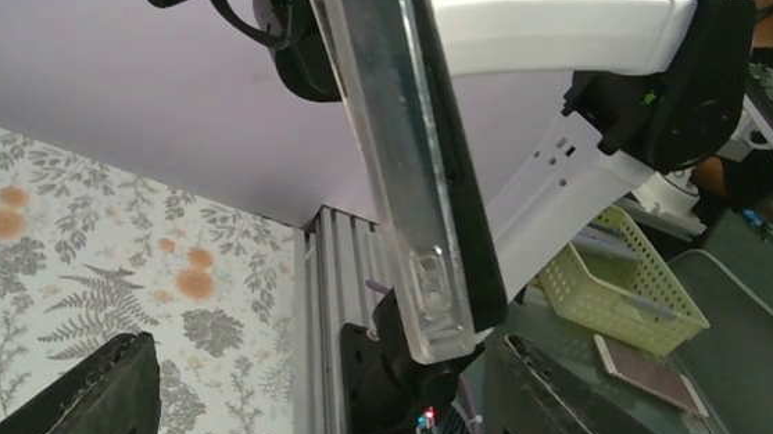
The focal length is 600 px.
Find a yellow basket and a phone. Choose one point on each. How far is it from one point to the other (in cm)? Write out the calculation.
Yellow basket: pixel (622, 297), depth ≈ 81.0 cm
Phone: pixel (630, 365), depth ≈ 81.2 cm
Difference across the image ≈ 9.4 cm
Depth difference = 81.2 − 81.0 = 0.2 cm
Distance = √(difference across the image² + depth difference²) = √(9.4² + 0.2²) = 9.4 cm
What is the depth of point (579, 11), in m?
0.32
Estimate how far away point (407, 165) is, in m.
0.09
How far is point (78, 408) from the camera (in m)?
0.07
